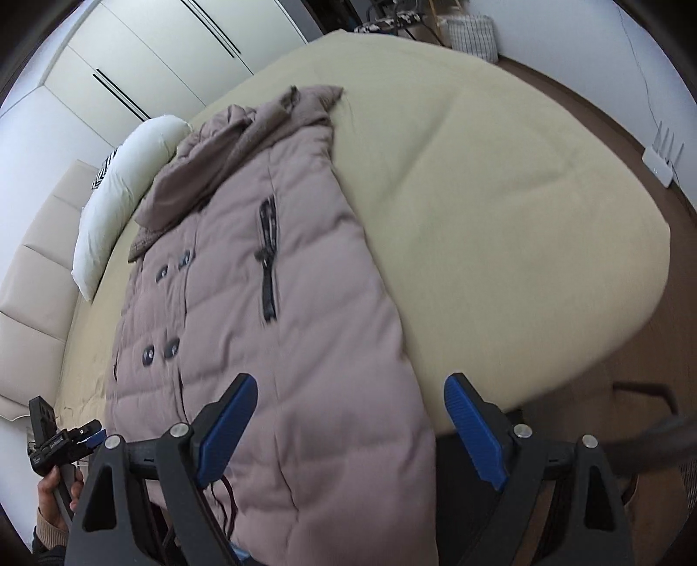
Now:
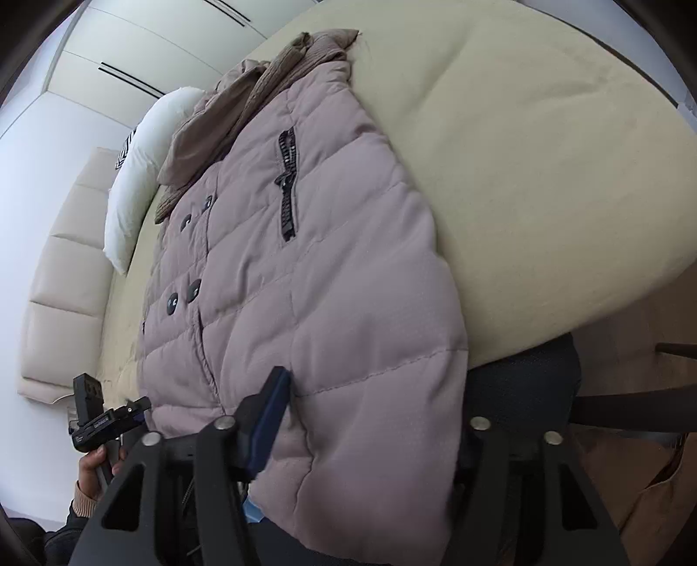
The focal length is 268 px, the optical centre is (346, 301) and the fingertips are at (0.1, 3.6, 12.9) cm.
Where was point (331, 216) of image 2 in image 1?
[312, 310]
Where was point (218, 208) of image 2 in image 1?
[198, 270]
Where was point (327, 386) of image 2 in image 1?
[311, 457]
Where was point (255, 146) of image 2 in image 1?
[236, 209]
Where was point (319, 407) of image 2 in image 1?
[303, 473]
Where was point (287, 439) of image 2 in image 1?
[273, 496]
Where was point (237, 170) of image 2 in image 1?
[217, 231]
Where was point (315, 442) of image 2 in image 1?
[299, 499]
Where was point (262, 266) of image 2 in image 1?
[245, 342]
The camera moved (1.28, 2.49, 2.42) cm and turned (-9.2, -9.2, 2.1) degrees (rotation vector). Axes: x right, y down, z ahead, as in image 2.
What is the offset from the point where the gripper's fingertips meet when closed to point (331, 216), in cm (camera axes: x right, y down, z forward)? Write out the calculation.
Match in image 1: (312, 310)
Lens distortion: too large to triangulate
Estimated depth ≈ 14.1 cm
Right of the camera ≈ -0.8 cm
Down from the camera ≈ -4.7 cm
Offset = (right, down, depth) - fingertips = (-0.8, -4.7, 14.1) - (0.1, 3.6, 12.9) = (-0.9, -8.3, 1.2) cm
Would the fingertips close on that exact spot? no
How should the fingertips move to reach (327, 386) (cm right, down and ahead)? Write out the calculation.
Match in image 1: (311, 457)
Lens distortion: too large to triangulate
Estimated depth ≈ 11.2 cm
Right of the camera = (x - centre x) · depth / focal length = (327 - 346) · 11.2 / 268 = -0.8 cm
Down from the camera = (y - centre y) · depth / focal length = (386 - 301) · 11.2 / 268 = 3.6 cm
Offset = (right, down, depth) - fingertips = (-0.8, 3.6, 11.2) - (0.1, 3.6, 12.9) = (-0.9, 0.0, -1.7) cm
Would the fingertips close on that exact spot? yes
